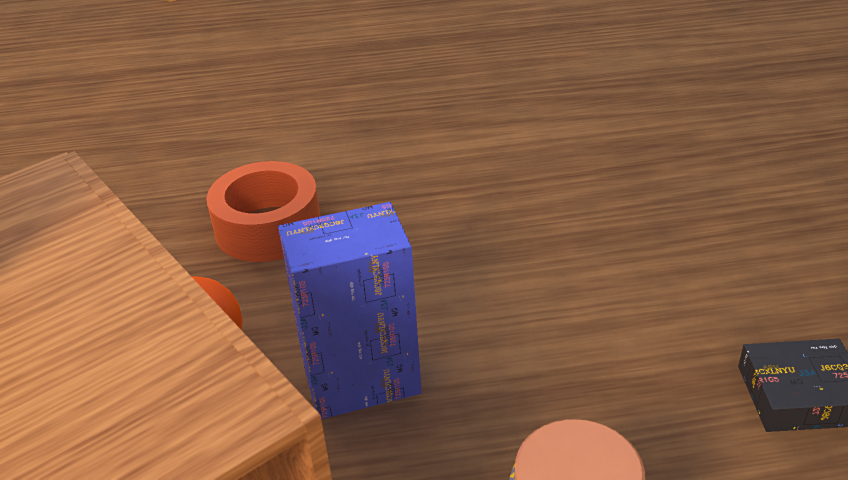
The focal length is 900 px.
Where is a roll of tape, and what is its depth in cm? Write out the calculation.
Pixel: (257, 195)
Edge pixels: (211, 220), (317, 202)
Apparent size = √((317 − 211)² + (220 − 202)²) = 108 px
Actual size ≈ 10.8 cm
Distance from the camera = focal length × actual size / apparent size = 900 × 10.8 / 108 = 90.0 cm
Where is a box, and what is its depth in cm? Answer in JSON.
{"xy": [797, 383], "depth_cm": 71.8}
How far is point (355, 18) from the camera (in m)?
1.355
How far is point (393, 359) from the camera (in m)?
0.730
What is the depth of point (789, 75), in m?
1.162
